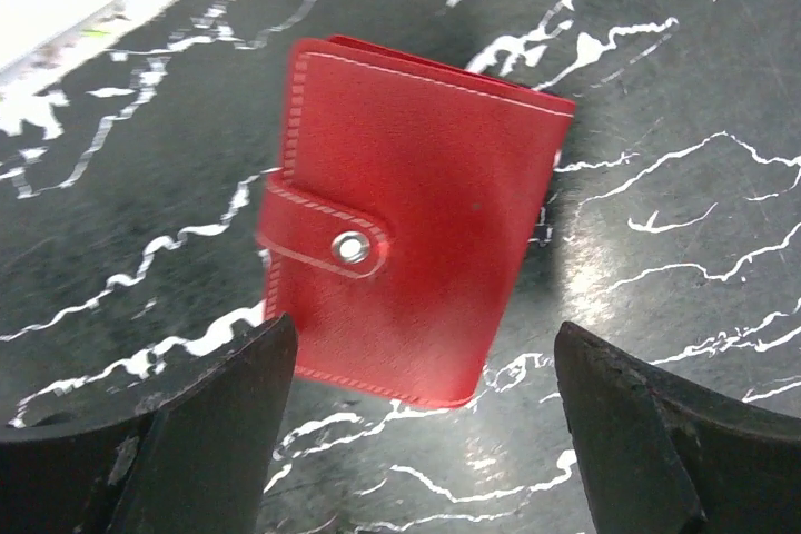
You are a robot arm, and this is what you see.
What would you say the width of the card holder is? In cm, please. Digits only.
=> 7.7
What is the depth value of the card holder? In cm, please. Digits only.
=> 13.1
